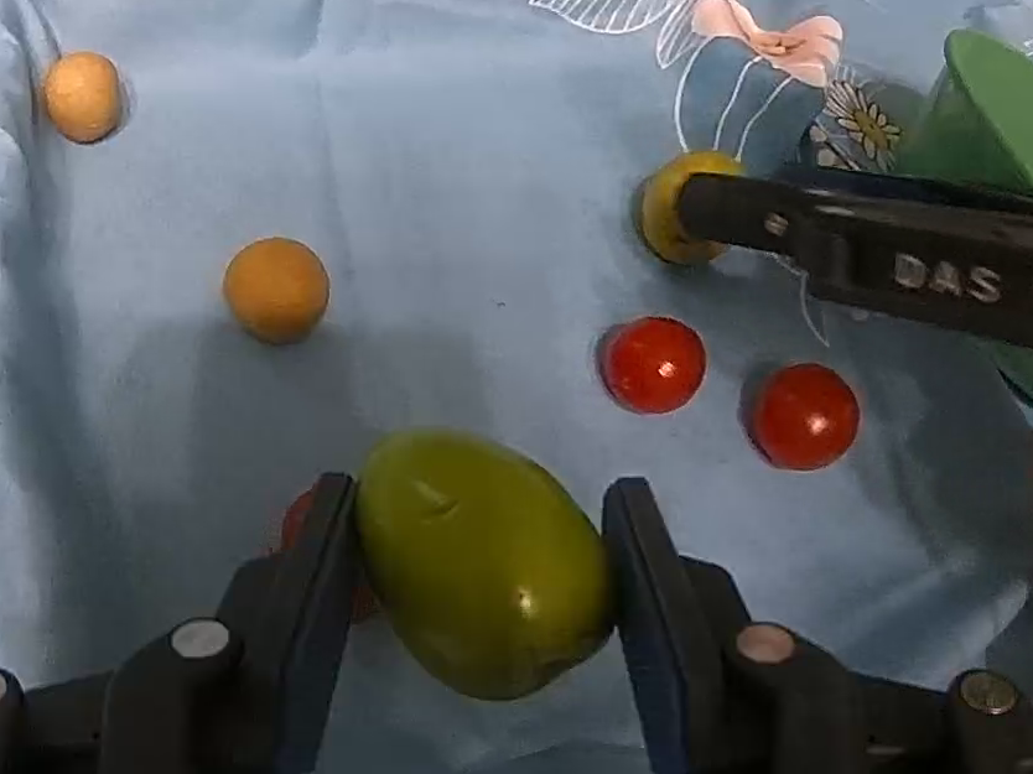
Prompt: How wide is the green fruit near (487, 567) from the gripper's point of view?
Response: About 30 millimetres.

